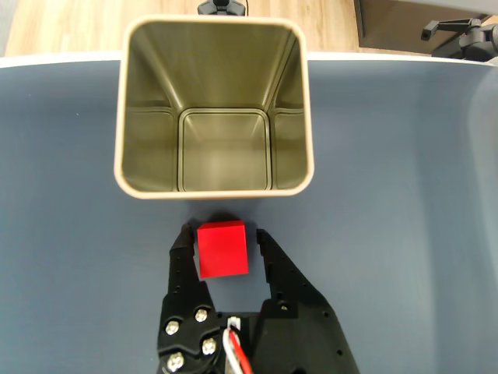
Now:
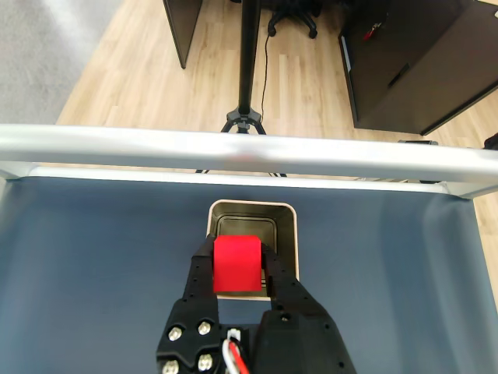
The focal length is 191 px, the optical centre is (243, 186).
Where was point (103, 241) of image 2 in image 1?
[30, 178]
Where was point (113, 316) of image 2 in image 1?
[47, 277]
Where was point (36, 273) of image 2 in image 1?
out of view
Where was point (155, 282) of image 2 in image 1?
[103, 229]
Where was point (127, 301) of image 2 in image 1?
[65, 256]
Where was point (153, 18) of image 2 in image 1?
out of view
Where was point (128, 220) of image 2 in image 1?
[62, 149]
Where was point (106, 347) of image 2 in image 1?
[40, 318]
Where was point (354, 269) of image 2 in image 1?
[379, 197]
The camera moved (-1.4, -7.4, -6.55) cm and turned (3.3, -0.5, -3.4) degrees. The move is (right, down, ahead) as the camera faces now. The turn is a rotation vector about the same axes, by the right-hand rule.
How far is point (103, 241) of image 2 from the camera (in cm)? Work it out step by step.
Match in image 1: (30, 178)
Lens distortion: small
Corrected for the turn = (30, 178) rotated by (-3.3, 0.5, 3.4) degrees = (35, 177)
Shift in x = 35 - 103 = -68 px
Pixels from centre = 35 - 243 = -208 px
Depth = (focal length * move right - pixels from centre * move ahead) / shift = (191 * (-1.4) - (-208) * (-6.55)) / (-68) = (-267.4 - 1362.4) / (-68) = -1629.8 / (-68) = 24.0 cm
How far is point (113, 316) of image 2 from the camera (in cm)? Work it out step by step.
Match in image 1: (47, 277)
Lens distortion: small
Corrected for the turn = (47, 277) rotated by (-3.3, 0.5, 3.4) degrees = (40, 278)
Shift in x = 40 - 113 = -73 px
Pixels from centre = 40 - 243 = -203 px
Depth = (focal length * move right - pixels from centre * move ahead) / shift = (191 * (-1.4) - (-203) * (-6.55)) / (-73) = (-267.4 - 1329.65) / (-73) = -1597.05 / (-73) = 21.9 cm
